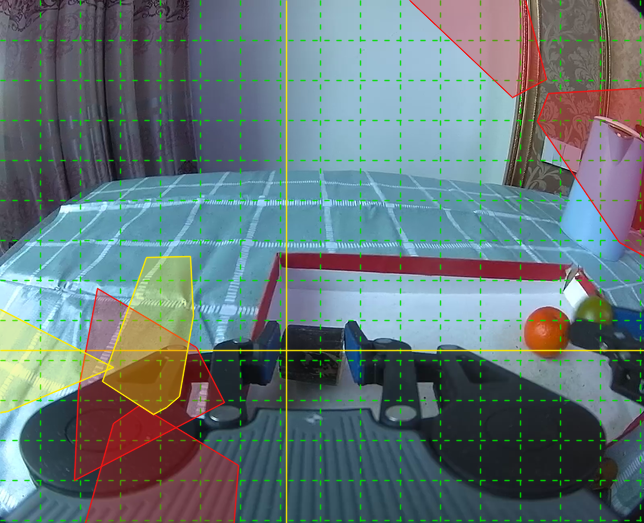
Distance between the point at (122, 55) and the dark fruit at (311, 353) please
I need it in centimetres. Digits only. 99.1
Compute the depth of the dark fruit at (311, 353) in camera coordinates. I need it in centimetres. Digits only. 14.3
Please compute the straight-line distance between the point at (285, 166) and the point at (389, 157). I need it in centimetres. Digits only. 39.8
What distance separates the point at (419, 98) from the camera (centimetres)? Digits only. 88.4
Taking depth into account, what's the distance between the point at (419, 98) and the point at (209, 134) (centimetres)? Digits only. 83.3
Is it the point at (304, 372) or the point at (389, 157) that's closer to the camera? point at (304, 372)
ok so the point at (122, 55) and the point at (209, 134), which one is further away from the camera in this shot point at (209, 134)
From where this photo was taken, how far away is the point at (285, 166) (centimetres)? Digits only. 112.8
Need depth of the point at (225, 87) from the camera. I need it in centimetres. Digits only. 100.3
